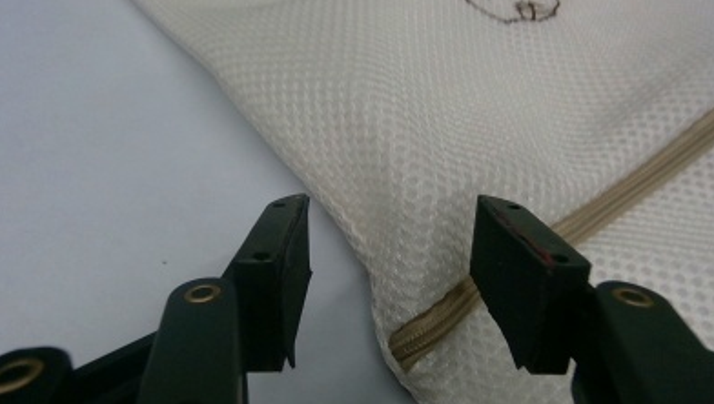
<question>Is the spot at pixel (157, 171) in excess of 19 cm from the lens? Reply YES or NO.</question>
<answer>NO</answer>
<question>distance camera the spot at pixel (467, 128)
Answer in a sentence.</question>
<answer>It's about 14.8 cm away.</answer>
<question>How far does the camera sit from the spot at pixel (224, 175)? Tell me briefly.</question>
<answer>14.3 cm, roughly.</answer>
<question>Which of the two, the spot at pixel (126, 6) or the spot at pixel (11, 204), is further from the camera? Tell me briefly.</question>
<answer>The spot at pixel (126, 6), by depth.</answer>
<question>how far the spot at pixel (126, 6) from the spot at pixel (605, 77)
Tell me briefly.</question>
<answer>About 23.3 cm apart.</answer>
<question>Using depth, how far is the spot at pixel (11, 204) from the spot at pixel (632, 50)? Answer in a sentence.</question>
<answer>I'd say 26.7 cm.</answer>
